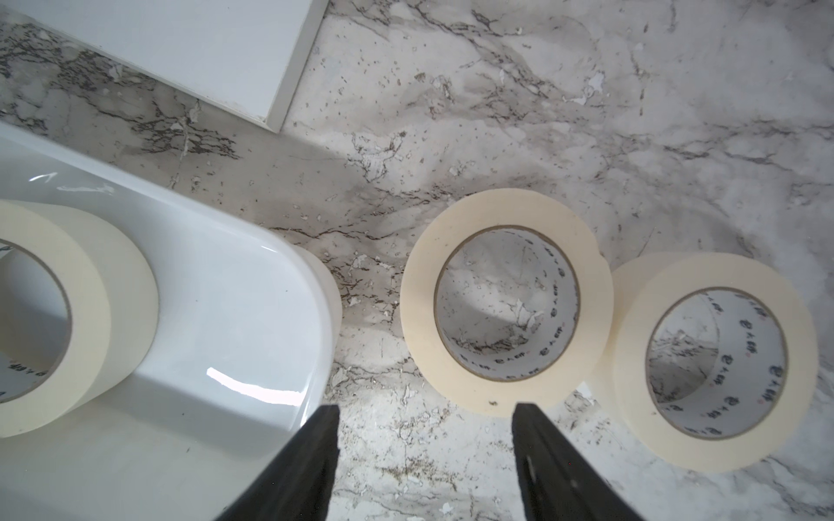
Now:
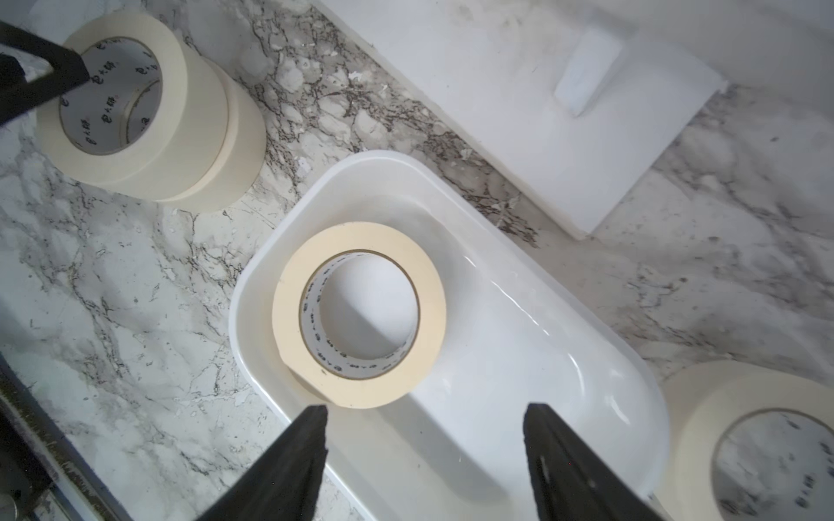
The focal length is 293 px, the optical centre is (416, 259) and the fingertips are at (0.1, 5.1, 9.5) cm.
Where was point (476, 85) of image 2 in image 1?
out of view
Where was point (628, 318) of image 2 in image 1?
[360, 199]
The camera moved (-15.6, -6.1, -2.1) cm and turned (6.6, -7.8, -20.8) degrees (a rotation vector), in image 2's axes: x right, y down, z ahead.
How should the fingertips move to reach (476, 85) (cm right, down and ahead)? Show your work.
Match in image 1: out of view, so can't triangulate
Estimated depth ≈ 22.8 cm
Right of the camera ≈ 4.7 cm
Down from the camera ≈ -12.6 cm
From the fingertips = (right, down, depth) - fingertips = (4.7, -12.6, 22.8) - (0.1, 5.1, 9.5) = (4.6, -17.7, 13.3) cm
Between the fingers? no
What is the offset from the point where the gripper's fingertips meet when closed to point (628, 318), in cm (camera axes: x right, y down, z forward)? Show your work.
Match in image 1: (360, 199)
Lens distortion: small
Corrected for the turn = (360, 199) rotated by (-6.6, 7.8, 20.8) degrees = (418, 225)
Shift in x = 418 - 628 = -210 px
Pixels from centre = 418 - 416 = 2 px
Depth = (focal length × move right - pixels from centre × move ahead) / shift = (293 × (-15.6) - 2 × (-2.1)) / (-210) = (-4570.8 - (-4.2)) / (-210) = -4566.6 / (-210) = 21.7 cm
Right of the camera ≈ 15.7 cm
Down from the camera ≈ 4.2 cm
From the fingertips = (right, down, depth) - fingertips = (15.7, 4.2, 21.7) - (0.1, 5.1, 9.5) = (15.6, -0.9, 12.2) cm
Between the fingers? no
